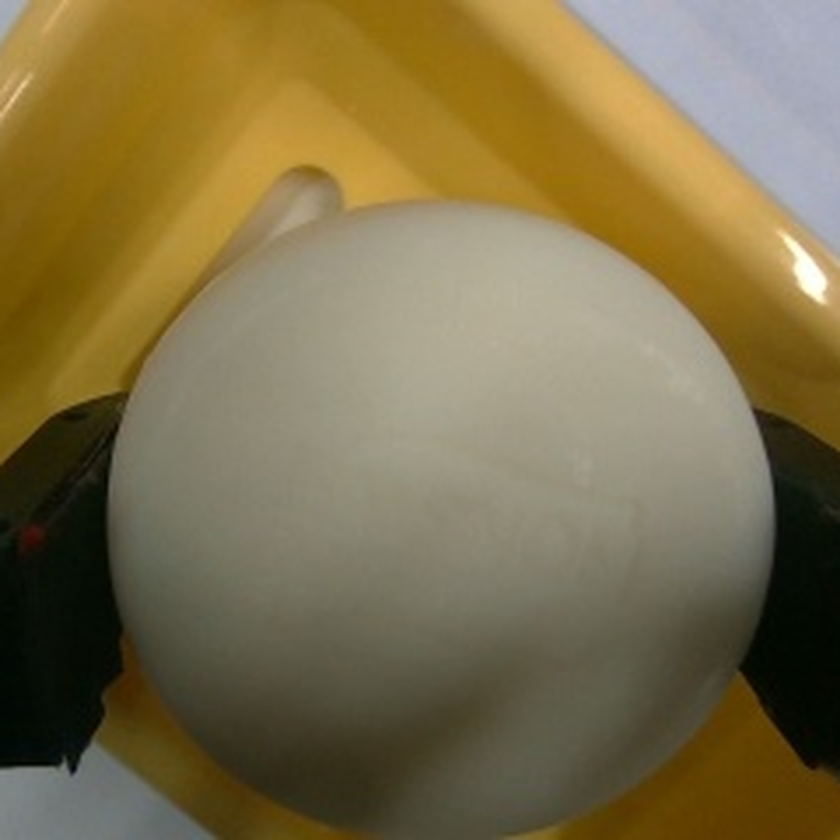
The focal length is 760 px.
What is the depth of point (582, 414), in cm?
6.7
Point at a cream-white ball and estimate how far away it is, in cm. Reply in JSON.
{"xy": [442, 526], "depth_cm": 6.6}
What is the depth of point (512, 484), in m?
0.066
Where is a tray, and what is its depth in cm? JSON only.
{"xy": [148, 106], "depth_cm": 9.3}
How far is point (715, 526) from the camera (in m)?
0.070
